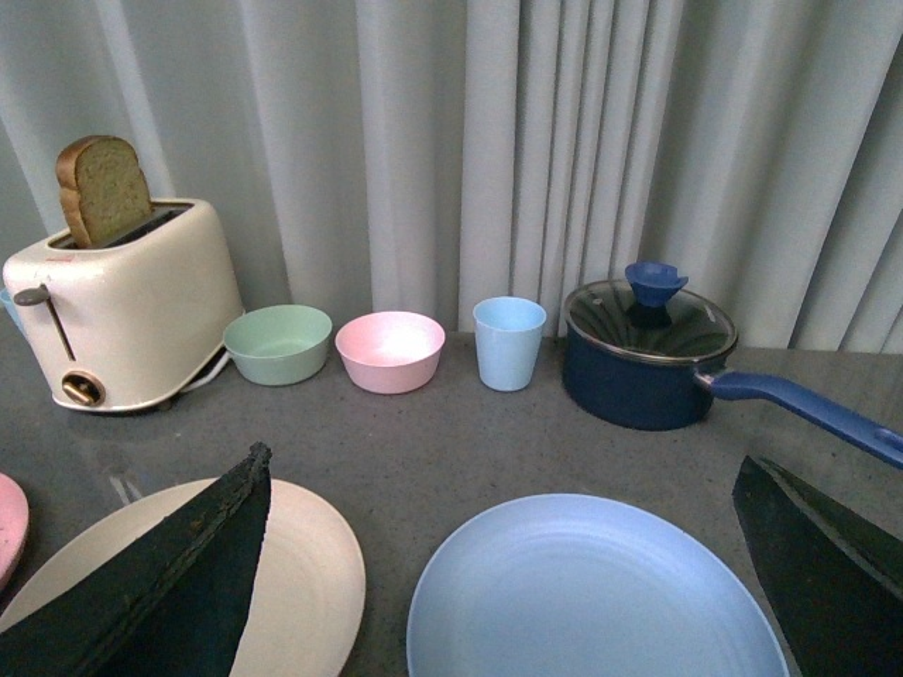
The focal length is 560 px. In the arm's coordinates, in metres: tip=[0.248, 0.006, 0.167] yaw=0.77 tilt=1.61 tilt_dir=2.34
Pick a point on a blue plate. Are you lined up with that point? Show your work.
Blue plate: at (593, 593)
Going straight down, the gripper lands: below the picture
Offset right in the picture ≈ 0.082 m
Offset up in the picture ≈ 0.182 m
Picture right, in the arm's axes = (cos(yaw), sin(yaw)) = (cos(0.77), sin(0.77)) = (0.718, 0.696)
Picture up, in the arm's axes = (-sin(yaw), cos(yaw)) = (-0.696, 0.718)
Move = offset right × picture right + offset up × picture up = 0.082 × (0.718, 0.696) + 0.182 × (-0.696, 0.718) = (-0.068, 0.188) m
Goal = tip + move = (0.248, 0.006) + (-0.068, 0.188) = (0.180, 0.194) m
Distance to move = √((-0.068)² + 0.188²) = 0.200 m
Lined up (within 0.02 m)? 0.200 ≥ 0.02, so no
